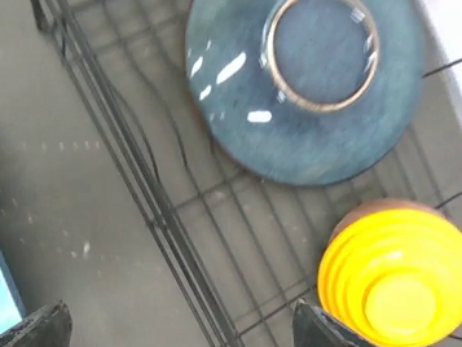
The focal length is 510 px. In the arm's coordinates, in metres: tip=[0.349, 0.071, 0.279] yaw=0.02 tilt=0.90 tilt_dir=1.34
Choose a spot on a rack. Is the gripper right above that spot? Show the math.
Rack: pixel (241, 238)
Spot straight below the gripper: (84, 271)
Error right in the picture ~ 0.133 m
Error up in the picture ~ 0.027 m
Picture right, in the arm's axes = (cos(yaw), sin(yaw)) = (cos(0.02), sin(0.02)) = (1.000, 0.020)
Picture up, in the arm's axes = (-sin(yaw), cos(yaw)) = (-0.020, 1.000)
Move = error right * picture right + error up * picture up = 0.133 * (1.000, 0.020) + 0.027 * (-0.020, 1.000) = (0.132, 0.030) m
New position = tip + move = (0.349, 0.071) + (0.132, 0.030) = (0.481, 0.101) m
Distance to move = sqrt(0.132**2 + 0.030**2) = 0.135 m
Lined up (within 0.02 m)? 0.135 >= 0.02, so no
